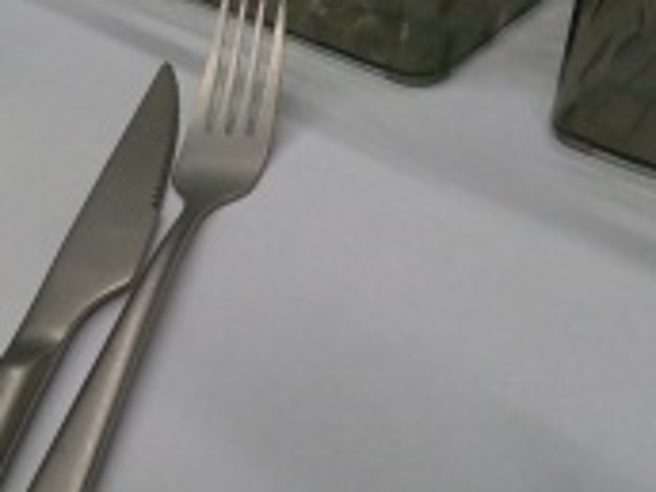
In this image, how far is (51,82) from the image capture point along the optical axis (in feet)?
0.83

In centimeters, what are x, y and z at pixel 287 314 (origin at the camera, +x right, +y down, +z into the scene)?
(-0.9, 1.5, 18.1)

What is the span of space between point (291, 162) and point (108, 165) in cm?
4.8

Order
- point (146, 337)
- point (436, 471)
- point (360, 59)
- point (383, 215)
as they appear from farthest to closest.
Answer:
point (360, 59) → point (383, 215) → point (146, 337) → point (436, 471)

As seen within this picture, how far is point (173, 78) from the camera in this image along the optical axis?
0.25 metres

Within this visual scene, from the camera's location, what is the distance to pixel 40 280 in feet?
0.62

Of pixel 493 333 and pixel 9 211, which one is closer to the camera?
pixel 493 333

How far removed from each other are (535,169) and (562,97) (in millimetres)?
19

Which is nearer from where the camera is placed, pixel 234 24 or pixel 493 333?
pixel 493 333

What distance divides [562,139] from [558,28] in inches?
2.12

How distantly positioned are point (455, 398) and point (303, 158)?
83mm

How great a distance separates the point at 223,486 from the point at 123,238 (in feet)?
0.24

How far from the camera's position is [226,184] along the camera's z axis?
0.689ft

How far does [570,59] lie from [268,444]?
0.393 feet

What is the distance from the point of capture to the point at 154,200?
20.7cm

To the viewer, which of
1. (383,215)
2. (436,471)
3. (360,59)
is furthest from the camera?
(360,59)

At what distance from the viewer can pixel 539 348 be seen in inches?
6.81

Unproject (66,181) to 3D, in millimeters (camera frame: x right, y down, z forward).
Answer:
(-70, -18, 217)

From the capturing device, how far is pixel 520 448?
15.6 centimetres

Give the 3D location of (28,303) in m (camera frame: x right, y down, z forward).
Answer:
(-0.070, 0.013, 0.185)

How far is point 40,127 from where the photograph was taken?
0.771 feet

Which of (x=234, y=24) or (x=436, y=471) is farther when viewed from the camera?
(x=234, y=24)

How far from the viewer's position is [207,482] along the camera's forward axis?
15.1cm
